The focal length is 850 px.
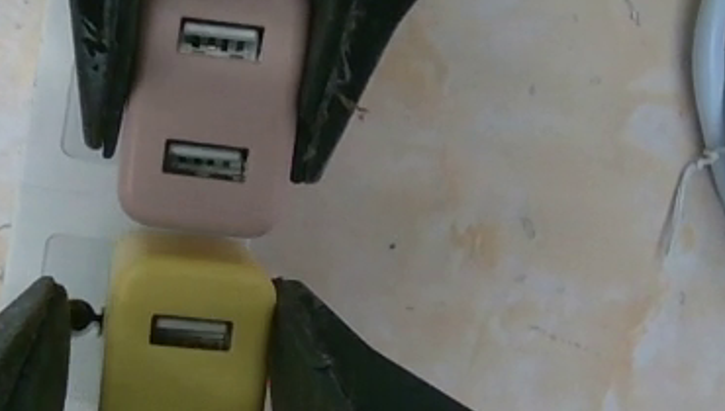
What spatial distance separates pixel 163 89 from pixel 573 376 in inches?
6.22

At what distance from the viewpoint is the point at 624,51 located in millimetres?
232

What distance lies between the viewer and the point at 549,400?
0.780 feet

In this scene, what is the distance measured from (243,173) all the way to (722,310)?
173 mm

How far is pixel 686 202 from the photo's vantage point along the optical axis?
24.3 cm

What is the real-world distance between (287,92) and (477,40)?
0.106 m

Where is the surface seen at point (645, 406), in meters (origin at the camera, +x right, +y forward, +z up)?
(0.074, 0.247, -0.054)

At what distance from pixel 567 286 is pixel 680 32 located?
0.236ft

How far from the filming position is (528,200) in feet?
0.750

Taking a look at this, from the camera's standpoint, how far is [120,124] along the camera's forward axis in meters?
0.125

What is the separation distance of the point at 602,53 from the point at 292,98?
0.129 metres

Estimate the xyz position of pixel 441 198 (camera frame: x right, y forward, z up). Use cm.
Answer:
(1.9, 22.1, 0.2)

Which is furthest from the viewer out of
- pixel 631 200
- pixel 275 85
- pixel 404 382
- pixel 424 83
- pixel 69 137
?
pixel 631 200

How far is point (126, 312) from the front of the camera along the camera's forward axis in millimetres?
123

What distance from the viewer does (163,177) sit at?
12.1 centimetres

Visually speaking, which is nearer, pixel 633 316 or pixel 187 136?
pixel 187 136

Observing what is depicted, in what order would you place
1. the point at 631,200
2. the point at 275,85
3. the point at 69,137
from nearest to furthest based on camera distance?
the point at 275,85, the point at 69,137, the point at 631,200

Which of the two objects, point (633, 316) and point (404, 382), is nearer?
point (404, 382)

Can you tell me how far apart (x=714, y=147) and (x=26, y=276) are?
0.174 meters

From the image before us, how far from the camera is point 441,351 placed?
0.226 meters

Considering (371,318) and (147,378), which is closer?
(147,378)

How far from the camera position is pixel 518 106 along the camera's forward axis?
8.83 inches

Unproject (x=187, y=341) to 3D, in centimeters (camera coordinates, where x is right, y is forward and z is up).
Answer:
(-2.7, 12.6, -2.1)
